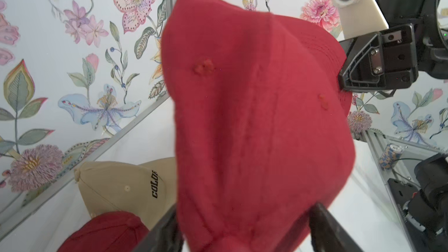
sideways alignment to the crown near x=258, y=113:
right 0.4 centimeters
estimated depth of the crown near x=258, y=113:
7.7 centimeters
